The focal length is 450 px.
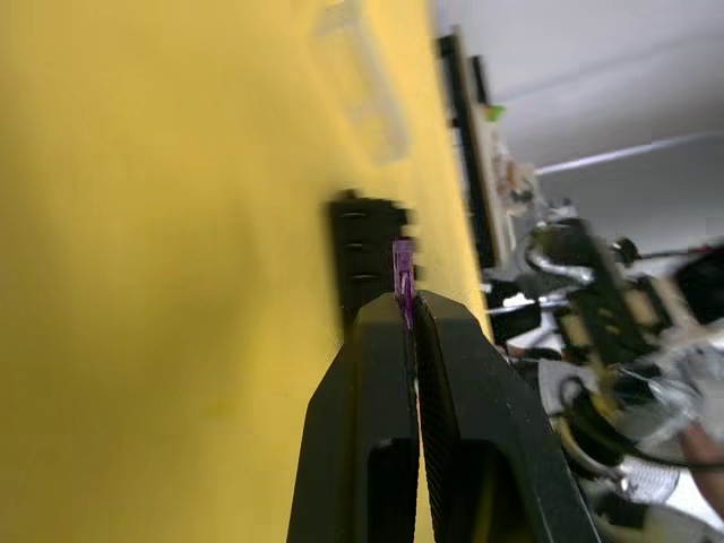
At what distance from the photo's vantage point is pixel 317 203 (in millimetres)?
210

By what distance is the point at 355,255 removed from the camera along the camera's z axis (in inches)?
8.00

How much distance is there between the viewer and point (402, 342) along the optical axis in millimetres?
72

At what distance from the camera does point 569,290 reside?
0.253 metres

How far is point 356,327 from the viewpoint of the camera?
7.9 centimetres

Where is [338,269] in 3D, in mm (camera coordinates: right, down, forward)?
(-8, 3, 206)

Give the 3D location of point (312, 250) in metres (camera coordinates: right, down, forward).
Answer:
(-0.019, -0.006, 0.196)

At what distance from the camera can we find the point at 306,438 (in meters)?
0.063

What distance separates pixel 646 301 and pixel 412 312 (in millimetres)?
203

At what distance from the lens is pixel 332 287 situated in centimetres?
20.5

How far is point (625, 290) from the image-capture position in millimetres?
236

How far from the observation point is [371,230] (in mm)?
209

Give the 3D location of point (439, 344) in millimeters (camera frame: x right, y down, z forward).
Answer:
(13, 13, 71)
